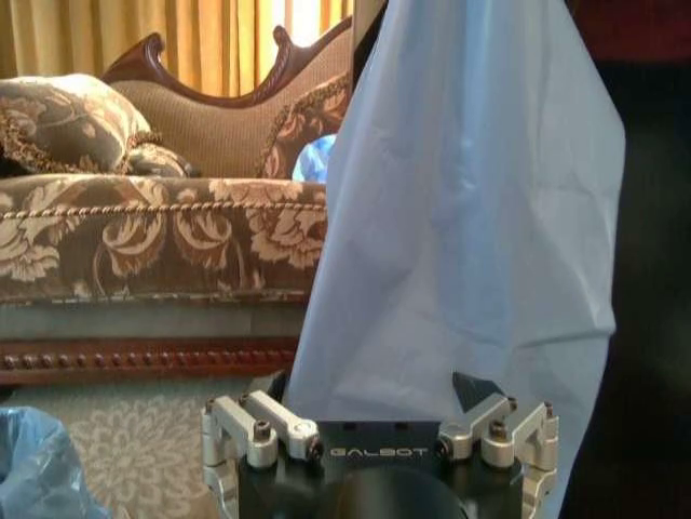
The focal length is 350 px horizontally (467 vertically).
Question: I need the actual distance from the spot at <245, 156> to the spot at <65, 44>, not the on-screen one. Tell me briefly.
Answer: Looks like 146 cm.

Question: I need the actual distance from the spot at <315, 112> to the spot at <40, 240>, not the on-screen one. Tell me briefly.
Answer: Looks like 99 cm.

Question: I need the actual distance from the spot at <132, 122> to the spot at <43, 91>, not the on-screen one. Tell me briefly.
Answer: Looks like 42 cm.

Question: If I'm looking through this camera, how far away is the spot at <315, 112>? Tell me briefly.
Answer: Maybe 147 cm.

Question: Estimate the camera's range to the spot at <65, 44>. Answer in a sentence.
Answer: The depth is 211 cm.

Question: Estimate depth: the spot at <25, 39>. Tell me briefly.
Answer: 207 cm or so.

